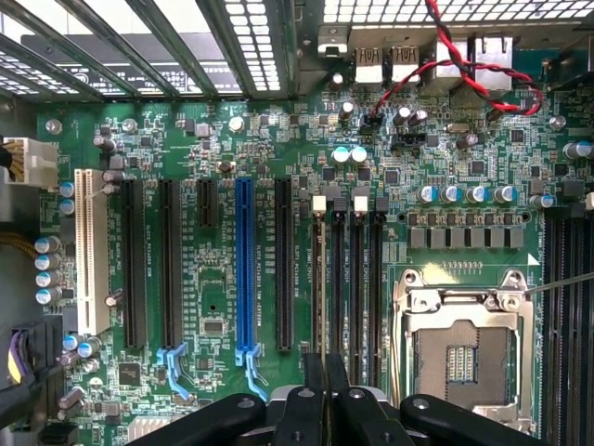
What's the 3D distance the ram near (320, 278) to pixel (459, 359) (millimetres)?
87
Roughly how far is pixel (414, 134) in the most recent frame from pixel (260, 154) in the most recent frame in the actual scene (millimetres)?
82
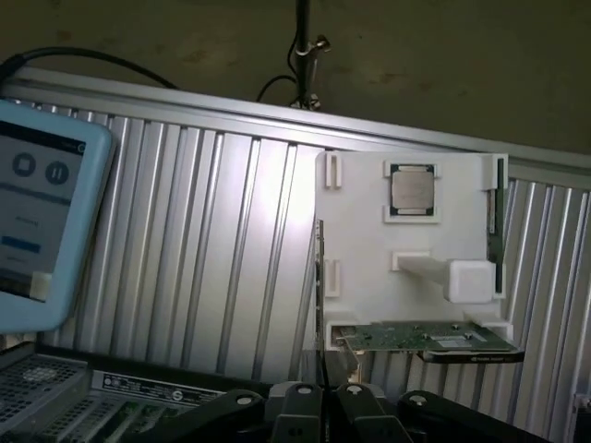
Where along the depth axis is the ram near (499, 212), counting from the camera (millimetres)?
364
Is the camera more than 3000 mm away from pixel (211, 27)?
No
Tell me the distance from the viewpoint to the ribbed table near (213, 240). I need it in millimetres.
391
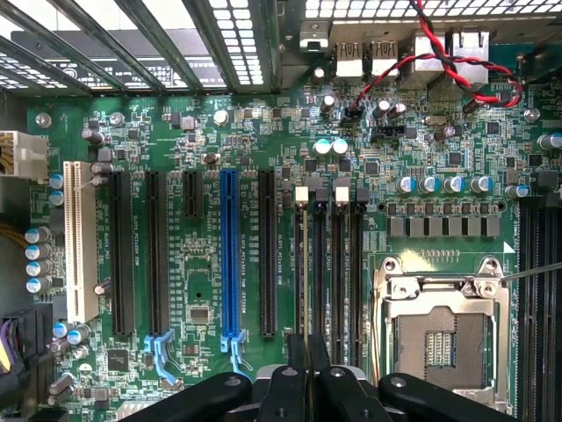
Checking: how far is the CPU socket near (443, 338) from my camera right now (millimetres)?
192
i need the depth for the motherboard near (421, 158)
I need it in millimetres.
191
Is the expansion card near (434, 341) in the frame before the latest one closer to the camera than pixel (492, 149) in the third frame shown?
No
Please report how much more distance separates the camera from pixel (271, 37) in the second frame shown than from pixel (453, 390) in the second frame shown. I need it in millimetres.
861
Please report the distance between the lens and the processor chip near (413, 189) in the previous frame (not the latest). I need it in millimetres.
369
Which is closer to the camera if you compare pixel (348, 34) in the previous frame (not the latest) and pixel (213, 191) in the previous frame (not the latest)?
pixel (213, 191) in the previous frame (not the latest)
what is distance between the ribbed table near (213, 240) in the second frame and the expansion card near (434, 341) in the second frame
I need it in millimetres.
240
